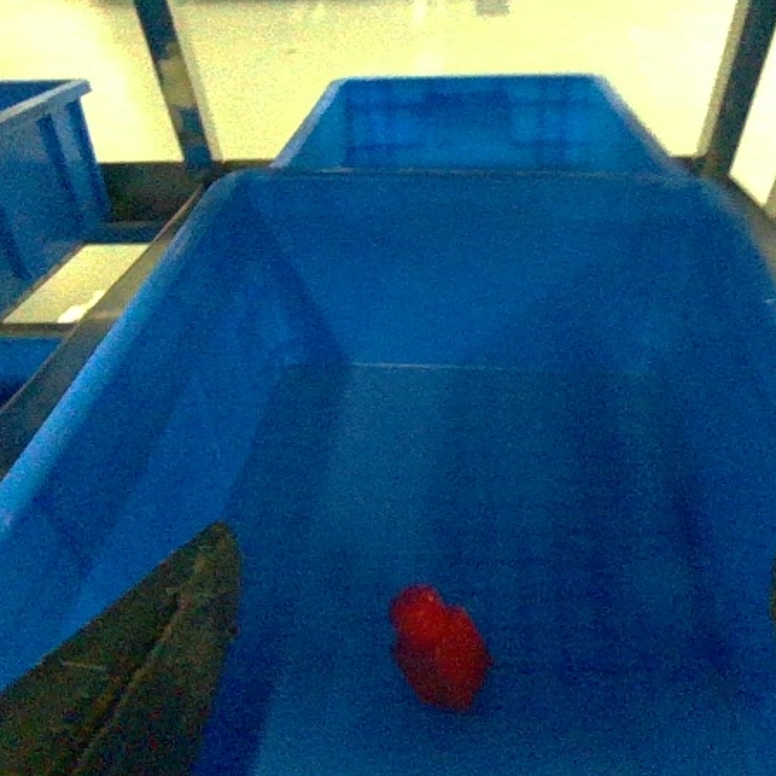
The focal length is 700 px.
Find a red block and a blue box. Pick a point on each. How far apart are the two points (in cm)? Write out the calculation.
Red block: at (441, 647), depth ~ 31.7 cm
Blue box: at (135, 413), depth ~ 31.9 cm
Difference across the image ~ 17.6 cm
Depth difference = 31.9 - 31.7 = 0.2 cm
Distance = sqrt(difference across the image**2 + depth difference**2) = sqrt(17.6**2 + 0.2**2) = 17.6 cm
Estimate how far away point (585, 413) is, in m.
0.512
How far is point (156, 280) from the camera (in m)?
0.361
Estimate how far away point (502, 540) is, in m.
0.433
